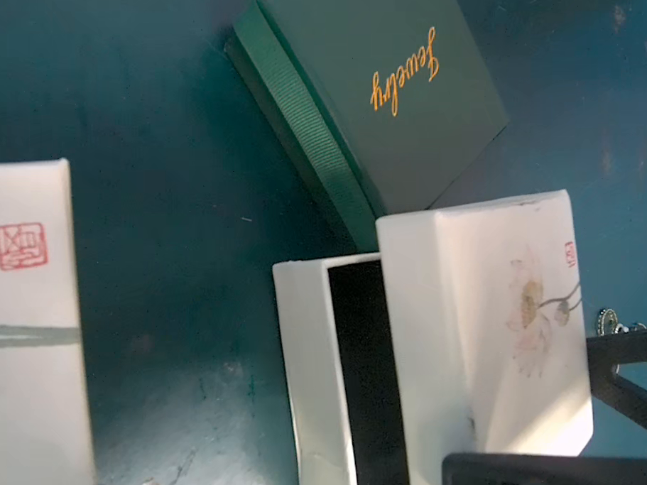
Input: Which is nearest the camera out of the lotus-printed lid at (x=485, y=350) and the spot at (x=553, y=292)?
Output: the lotus-printed lid at (x=485, y=350)
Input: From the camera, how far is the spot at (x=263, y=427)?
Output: about 16.4 cm
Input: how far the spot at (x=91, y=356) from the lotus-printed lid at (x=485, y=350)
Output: about 10.9 cm
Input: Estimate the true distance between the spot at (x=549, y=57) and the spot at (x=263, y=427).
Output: about 24.2 cm
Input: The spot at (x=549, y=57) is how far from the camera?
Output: about 27.1 cm
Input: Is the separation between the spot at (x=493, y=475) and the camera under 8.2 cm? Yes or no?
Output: no
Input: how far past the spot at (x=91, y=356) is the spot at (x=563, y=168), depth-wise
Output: about 13.6 cm
